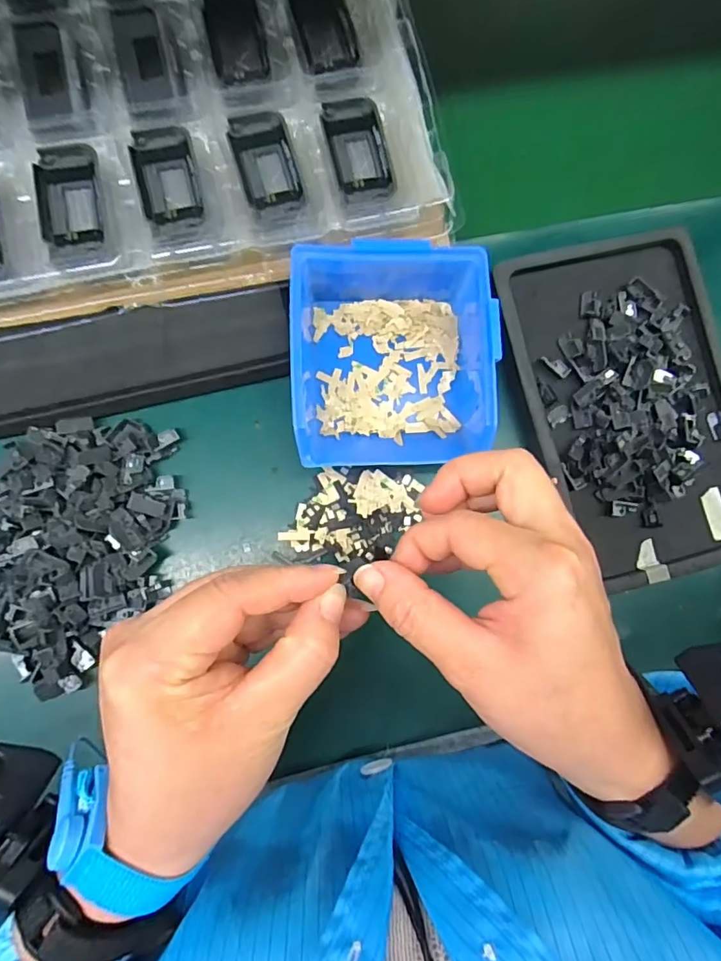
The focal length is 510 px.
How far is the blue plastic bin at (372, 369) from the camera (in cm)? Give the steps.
Opposite edges: (395, 239), (395, 466)
True size ≈ 15.1 cm
Size in pixels = 466 − 239 = 227 px
Depth = focal length × true size ÷ size in pixels = 510 × 15.1 ÷ 227 = 33.9 cm
